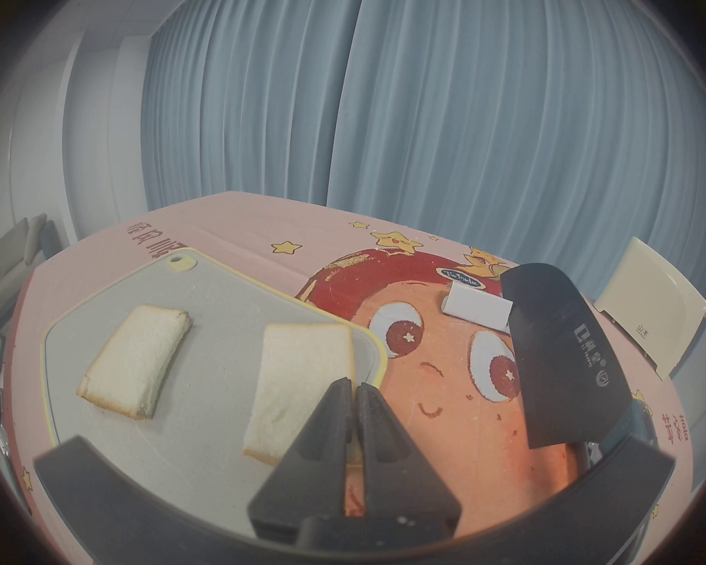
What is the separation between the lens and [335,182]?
0.855 m

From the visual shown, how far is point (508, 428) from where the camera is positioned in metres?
0.082

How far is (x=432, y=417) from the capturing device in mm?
91

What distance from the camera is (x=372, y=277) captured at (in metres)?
0.205

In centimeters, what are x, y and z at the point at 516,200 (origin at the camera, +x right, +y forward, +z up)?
(64.3, 61.7, 32.5)

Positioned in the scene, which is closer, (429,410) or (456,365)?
(429,410)

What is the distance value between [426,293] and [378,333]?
0.081 meters

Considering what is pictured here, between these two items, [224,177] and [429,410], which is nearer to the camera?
[429,410]

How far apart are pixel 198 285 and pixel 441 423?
0.206 metres

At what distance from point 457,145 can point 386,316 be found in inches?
32.50

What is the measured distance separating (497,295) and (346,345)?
0.686ft

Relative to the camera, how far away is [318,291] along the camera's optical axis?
0.172 metres

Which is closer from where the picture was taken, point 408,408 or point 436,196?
point 408,408

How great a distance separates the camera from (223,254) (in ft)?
0.668

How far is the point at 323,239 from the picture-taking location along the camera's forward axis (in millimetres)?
274

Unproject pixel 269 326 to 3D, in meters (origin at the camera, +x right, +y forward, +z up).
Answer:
(-0.051, 0.116, -0.027)

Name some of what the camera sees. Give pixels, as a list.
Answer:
- black knife (567, 356)

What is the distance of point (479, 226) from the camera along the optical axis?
2.391 feet
